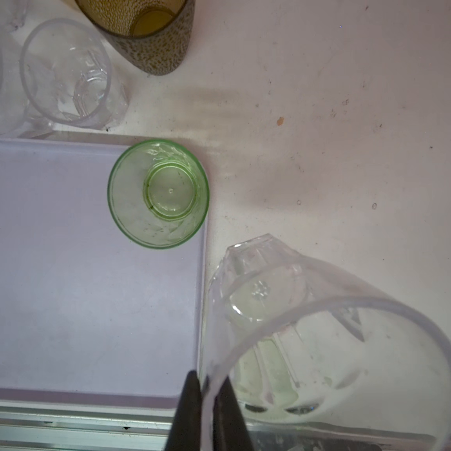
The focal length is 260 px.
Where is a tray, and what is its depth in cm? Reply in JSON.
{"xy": [5, 297], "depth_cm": 28.8}
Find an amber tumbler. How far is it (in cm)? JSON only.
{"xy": [144, 20], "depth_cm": 23.8}
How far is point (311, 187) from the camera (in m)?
0.267
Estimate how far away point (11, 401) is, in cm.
30.5
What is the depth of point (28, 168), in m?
0.263
